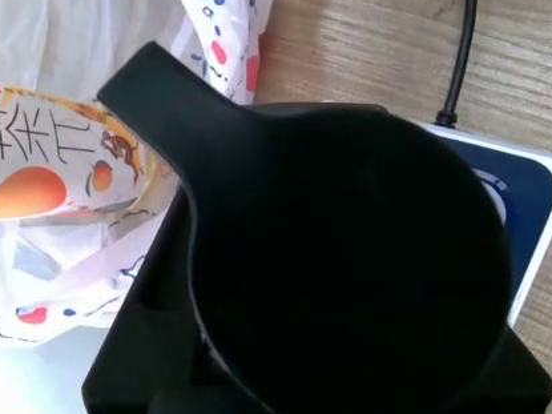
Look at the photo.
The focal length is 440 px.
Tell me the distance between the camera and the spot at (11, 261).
It's roughly 296 millimetres from the lens.
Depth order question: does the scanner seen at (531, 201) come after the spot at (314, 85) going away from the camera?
no
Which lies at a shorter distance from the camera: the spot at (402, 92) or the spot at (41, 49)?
The spot at (402, 92) is the nearer one.
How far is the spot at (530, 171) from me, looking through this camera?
Somewhere near 154 millimetres.
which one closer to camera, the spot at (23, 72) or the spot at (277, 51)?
The closer one is the spot at (277, 51).
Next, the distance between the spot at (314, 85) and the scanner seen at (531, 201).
It comes to 133 millimetres.
